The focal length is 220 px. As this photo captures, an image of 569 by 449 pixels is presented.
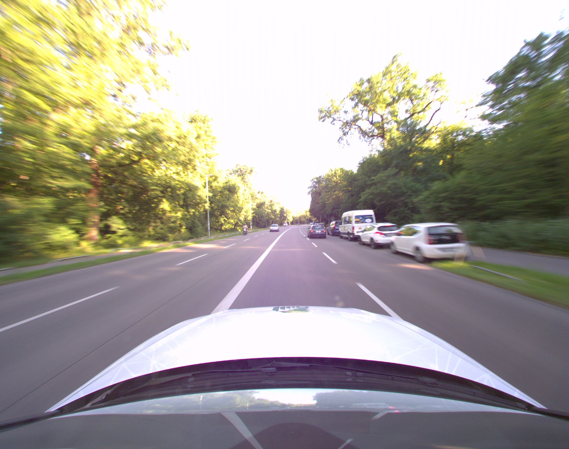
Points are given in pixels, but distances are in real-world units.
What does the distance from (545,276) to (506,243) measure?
18.8 ft

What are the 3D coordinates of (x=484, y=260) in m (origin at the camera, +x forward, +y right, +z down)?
(7.47, 6.82, 1.20)

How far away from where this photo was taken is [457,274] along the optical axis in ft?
20.9

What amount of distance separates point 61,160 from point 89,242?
7114mm

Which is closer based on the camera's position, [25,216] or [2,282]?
[2,282]

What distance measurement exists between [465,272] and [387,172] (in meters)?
14.5

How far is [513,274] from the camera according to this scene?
571cm

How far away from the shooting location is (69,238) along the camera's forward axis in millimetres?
12541

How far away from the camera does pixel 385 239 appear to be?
40.8 ft

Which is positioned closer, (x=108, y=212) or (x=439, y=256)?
(x=439, y=256)

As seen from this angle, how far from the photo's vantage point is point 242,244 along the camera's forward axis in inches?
643

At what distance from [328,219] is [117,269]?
6124 cm

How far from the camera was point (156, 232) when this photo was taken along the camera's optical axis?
2205 cm

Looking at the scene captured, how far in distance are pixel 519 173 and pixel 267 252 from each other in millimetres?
12171

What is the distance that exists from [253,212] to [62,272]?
67.1 metres

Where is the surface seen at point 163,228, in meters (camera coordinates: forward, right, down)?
(21.52, -11.59, 0.34)

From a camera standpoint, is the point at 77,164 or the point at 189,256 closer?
the point at 189,256

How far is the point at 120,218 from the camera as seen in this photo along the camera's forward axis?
20744 millimetres

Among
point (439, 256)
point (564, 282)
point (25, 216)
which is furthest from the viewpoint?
point (25, 216)

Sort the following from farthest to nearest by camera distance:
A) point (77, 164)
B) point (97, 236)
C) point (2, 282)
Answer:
point (97, 236) → point (77, 164) → point (2, 282)

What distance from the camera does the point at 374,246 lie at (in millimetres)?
13069

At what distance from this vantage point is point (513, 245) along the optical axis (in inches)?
381

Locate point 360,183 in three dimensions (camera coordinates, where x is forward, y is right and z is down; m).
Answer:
(23.59, 8.10, -4.31)
